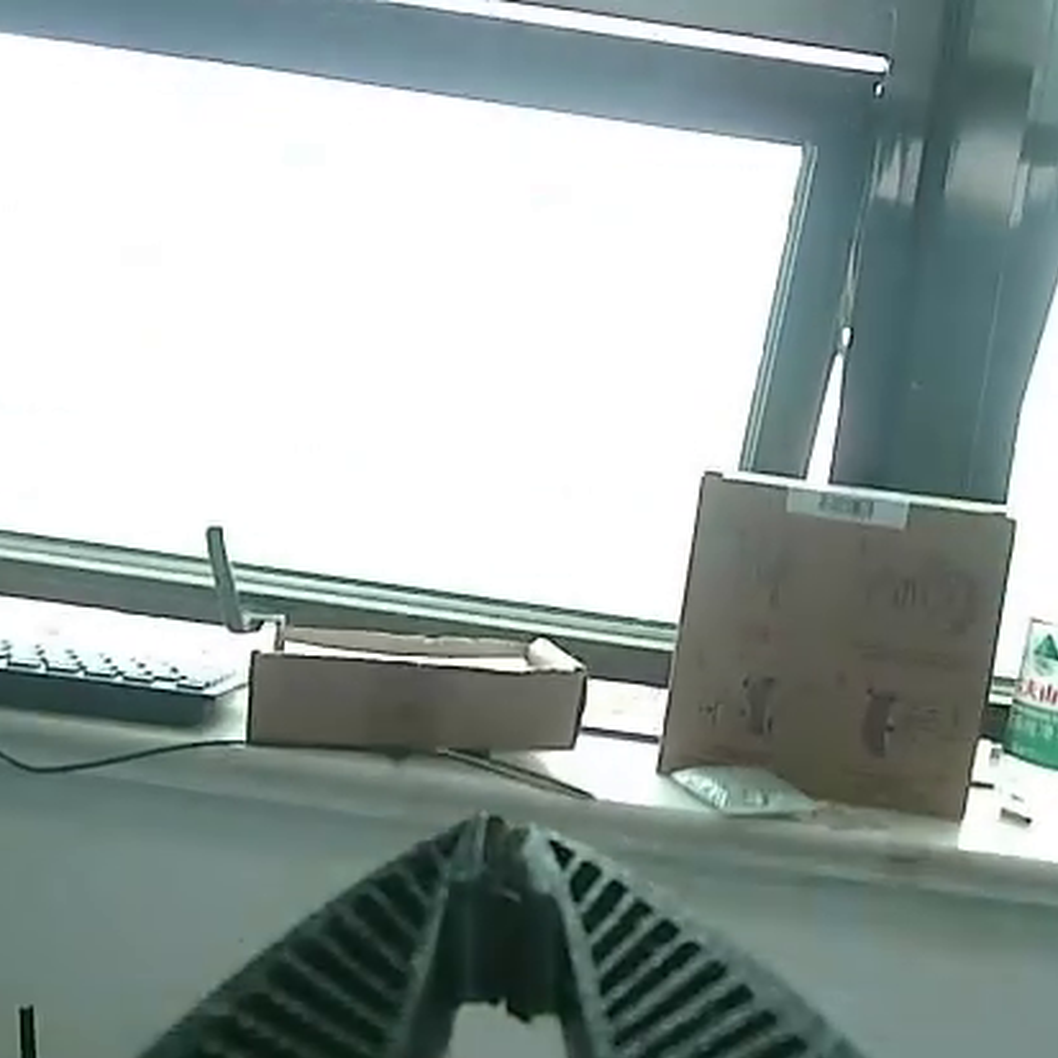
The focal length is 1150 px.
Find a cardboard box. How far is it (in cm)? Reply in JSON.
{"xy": [844, 644], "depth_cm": 64.1}
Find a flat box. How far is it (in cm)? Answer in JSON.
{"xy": [406, 692], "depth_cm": 63.6}
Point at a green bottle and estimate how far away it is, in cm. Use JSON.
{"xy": [1056, 698], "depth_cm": 74.2}
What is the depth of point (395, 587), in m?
0.93
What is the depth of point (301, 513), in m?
0.93
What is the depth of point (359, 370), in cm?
90.5
